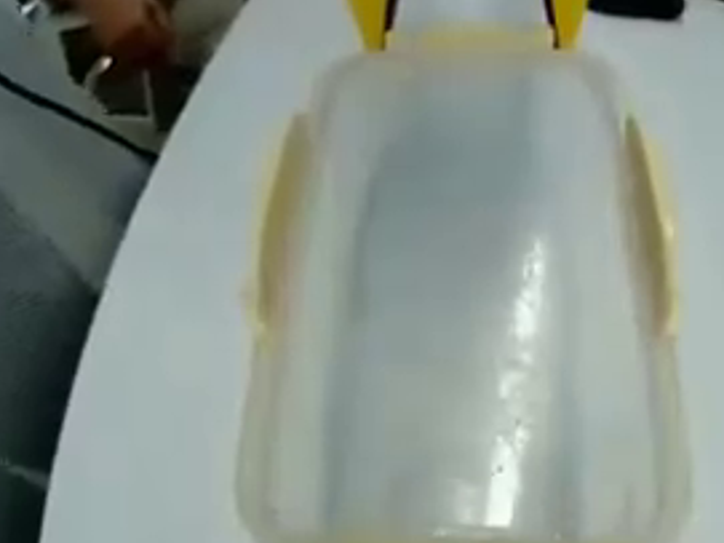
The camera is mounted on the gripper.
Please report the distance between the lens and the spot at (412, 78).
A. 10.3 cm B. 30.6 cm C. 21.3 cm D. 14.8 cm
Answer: C
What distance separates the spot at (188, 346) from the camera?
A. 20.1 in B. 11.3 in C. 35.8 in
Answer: B
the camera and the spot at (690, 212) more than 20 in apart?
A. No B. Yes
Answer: A
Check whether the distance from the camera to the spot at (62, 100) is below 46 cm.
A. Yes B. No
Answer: A
